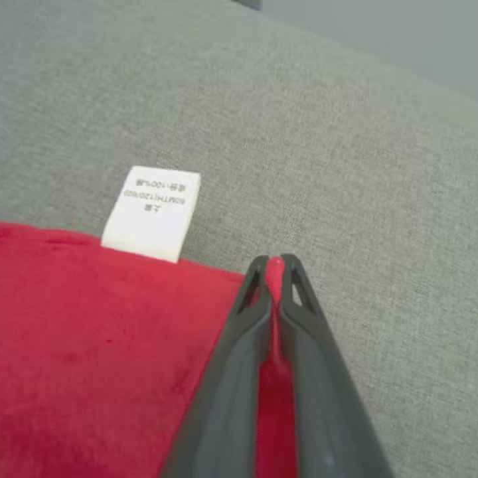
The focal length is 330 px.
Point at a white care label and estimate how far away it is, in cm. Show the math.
Pixel: (149, 220)
Edge pixels: (140, 254), (161, 168)
Size in the image = sqrt((161 - 140)**2 + (254 - 168)**2) = 89 px
Real size ~ 3.0 cm
Depth = focal length * real size / size in the image = 330 * 3.0 / 89 = 11.1 cm
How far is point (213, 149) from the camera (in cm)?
18.2
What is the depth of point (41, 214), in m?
0.153
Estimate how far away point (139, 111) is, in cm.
18.4
